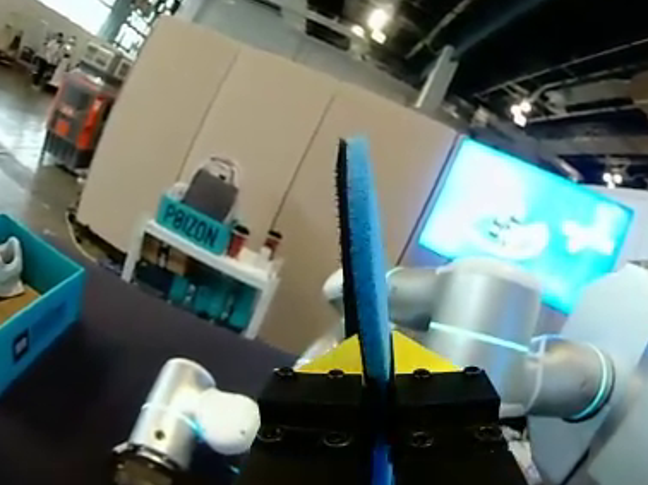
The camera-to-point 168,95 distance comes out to 2.25 m.
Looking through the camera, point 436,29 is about 5.57 m away.
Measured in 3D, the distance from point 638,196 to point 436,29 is 4.98 m.
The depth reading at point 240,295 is 1.88 m.
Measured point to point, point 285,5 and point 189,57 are 5.80 m apart.
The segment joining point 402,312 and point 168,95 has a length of 2.40 m.
